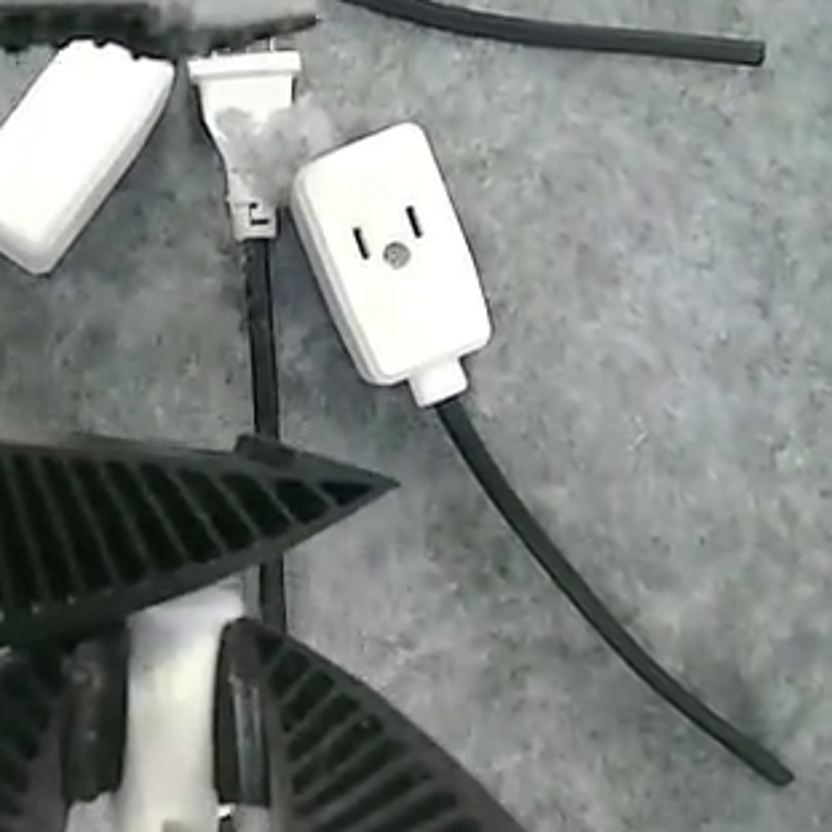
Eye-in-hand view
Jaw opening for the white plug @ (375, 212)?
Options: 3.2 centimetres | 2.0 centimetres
3.2 centimetres
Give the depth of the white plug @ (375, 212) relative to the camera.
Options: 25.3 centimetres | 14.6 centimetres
25.3 centimetres
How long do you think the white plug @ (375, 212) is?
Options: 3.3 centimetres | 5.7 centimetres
5.7 centimetres
